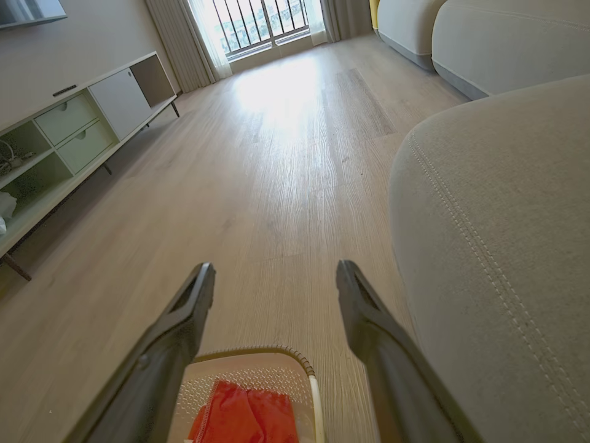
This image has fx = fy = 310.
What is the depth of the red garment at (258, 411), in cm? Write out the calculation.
Real size ~ 14.1 cm
Endpoints: (200, 411), (292, 411)
Size in the image = 292 - 200 = 92 px
Depth = focal length * real size / size in the image = 310 * 14.1 / 92 = 47.5 cm
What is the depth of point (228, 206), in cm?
110.9
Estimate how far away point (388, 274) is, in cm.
67.1
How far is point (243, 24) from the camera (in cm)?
297.3
